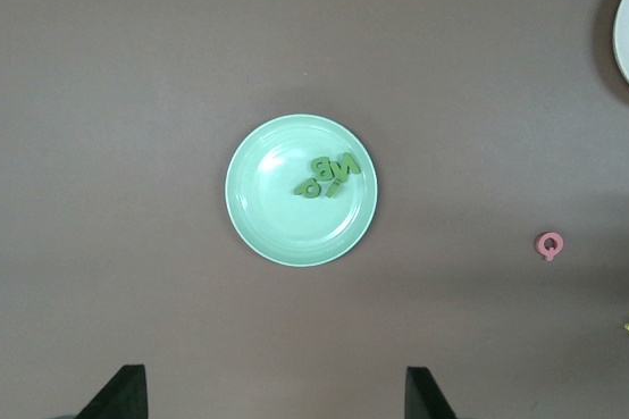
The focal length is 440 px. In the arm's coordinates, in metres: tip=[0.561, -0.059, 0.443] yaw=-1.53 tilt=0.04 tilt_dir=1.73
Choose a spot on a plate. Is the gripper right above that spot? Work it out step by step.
Plate: pixel (295, 226)
Going straight down, the gripper lands at: (309, 240)
Gap right in the picture ≈ -0.018 m
Gap up in the picture ≈ 0.020 m
Picture right, in the arm's axes = (cos(yaw), sin(yaw)) = (cos(-1.53), sin(-1.53)) = (0.041, -0.999)
Picture up, in the arm's axes = (-sin(yaw), cos(yaw)) = (0.999, 0.041)
Move = gap right × picture right + gap up × picture up = -0.018 × (0.041, -0.999) + 0.020 × (0.999, 0.041) = (0.019, 0.019) m
Target = tip + move = (0.561, -0.059) + (0.019, 0.019) = (0.580, -0.040) m
Distance to move = √(0.019² + 0.019²) = 0.027 m
Lined up (within 0.02 m)? 0.027 ≥ 0.02, so no
